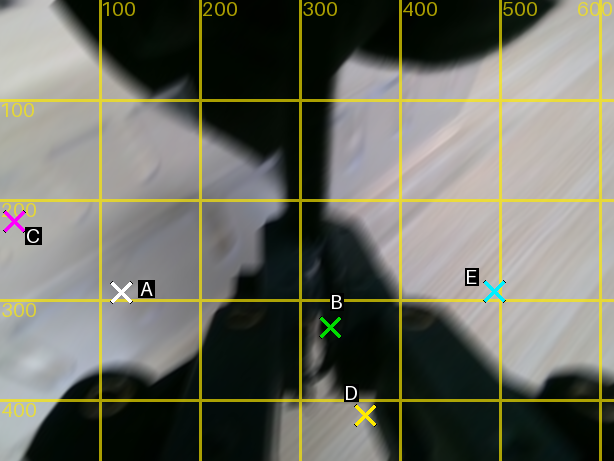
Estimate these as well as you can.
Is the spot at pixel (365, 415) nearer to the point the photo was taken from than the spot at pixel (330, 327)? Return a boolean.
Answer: false
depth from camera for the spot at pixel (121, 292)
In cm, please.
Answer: 13.7 cm, roughly.
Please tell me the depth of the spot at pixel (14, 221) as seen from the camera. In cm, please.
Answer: It's about 16.1 cm away.
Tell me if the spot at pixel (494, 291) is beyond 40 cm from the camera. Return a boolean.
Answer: false
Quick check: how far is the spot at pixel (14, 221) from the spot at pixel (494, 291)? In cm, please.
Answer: Approximately 21.6 cm.
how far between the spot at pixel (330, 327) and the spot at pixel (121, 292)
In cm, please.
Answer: Roughly 8.5 cm.
